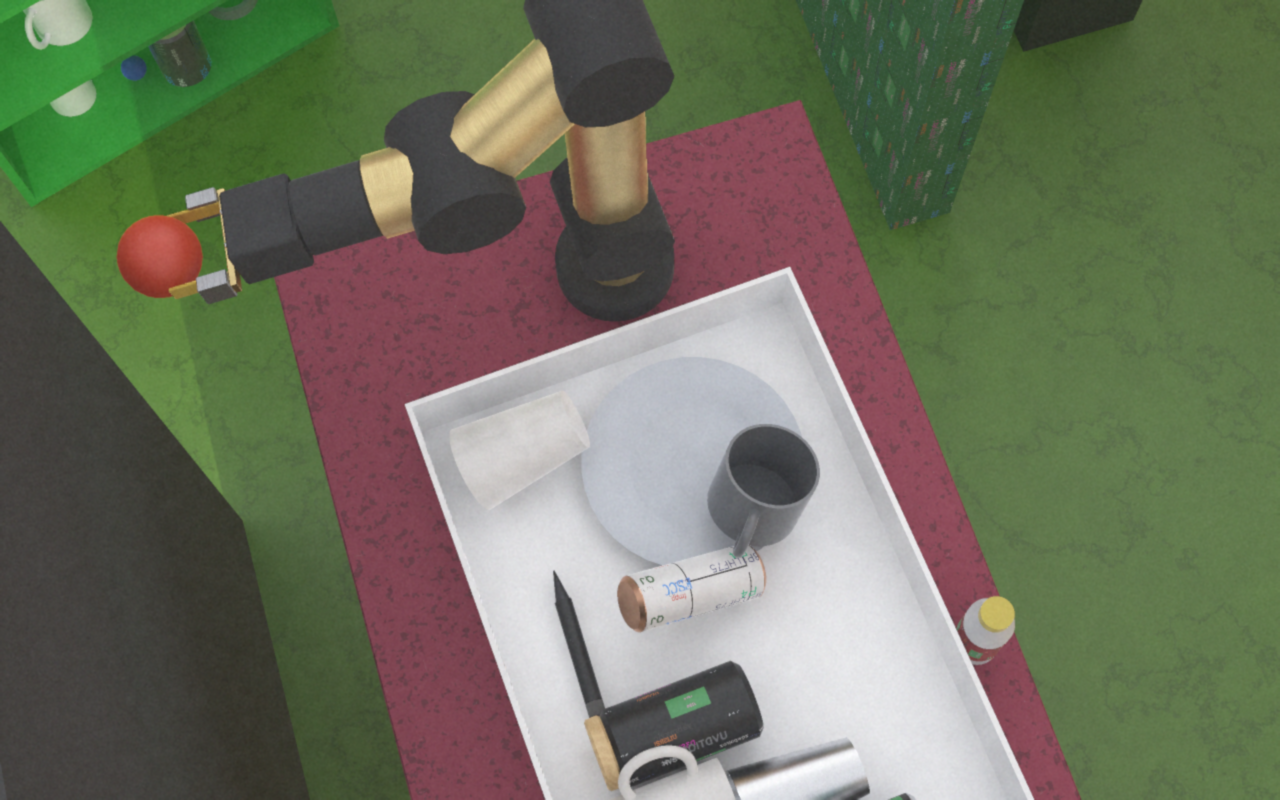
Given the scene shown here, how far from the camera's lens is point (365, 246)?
1765 mm

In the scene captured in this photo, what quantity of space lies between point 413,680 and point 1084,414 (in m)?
1.306

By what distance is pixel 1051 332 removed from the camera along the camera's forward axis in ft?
8.472

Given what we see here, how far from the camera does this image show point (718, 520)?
1.599 metres

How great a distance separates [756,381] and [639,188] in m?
0.254

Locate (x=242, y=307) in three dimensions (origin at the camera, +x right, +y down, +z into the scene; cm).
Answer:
(-61.5, -14.3, 261.4)

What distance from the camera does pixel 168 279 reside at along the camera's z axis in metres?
1.396

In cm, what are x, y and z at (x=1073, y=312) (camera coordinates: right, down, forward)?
(66.5, -13.4, 259.4)

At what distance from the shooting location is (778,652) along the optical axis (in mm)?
1605

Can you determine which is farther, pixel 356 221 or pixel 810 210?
pixel 810 210

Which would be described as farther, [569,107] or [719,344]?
[719,344]

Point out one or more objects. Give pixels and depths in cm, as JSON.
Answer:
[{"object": "jar", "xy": [678, 720], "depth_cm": 150.9}, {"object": "bottle", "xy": [986, 628], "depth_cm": 150.5}]

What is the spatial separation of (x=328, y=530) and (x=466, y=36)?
0.861m

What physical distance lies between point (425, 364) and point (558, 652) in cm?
32.9

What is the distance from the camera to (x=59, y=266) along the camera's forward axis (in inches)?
104.05

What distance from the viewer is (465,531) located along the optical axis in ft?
5.416

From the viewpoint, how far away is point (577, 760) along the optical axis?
1571mm

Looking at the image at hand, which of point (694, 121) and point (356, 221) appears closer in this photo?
point (356, 221)
